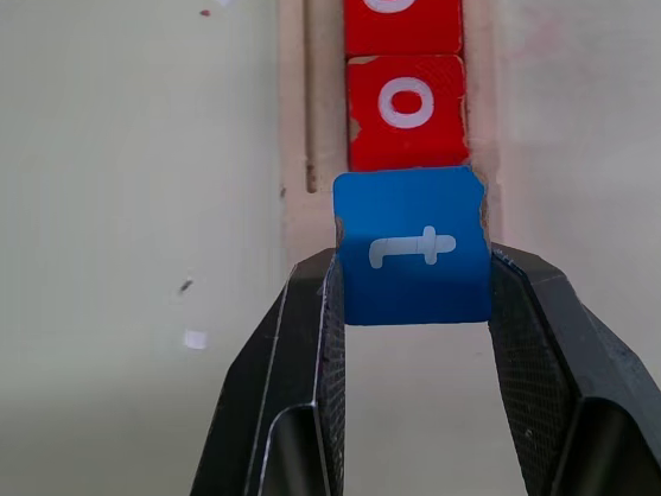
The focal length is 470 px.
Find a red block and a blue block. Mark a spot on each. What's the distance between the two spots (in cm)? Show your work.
Red block: pixel (405, 99), depth ≈ 11.8 cm
Blue block: pixel (413, 249), depth ≈ 9.0 cm
Gap across the image ≈ 3.7 cm
Depth gap = 11.8 - 9.0 = 2.8 cm
Straight-line distance = √(gap across the image² + depth gap²) = √(3.7² + 2.8²) = 4.6 cm
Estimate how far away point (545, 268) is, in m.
0.080
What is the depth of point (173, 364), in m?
0.120
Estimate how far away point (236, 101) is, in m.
0.126
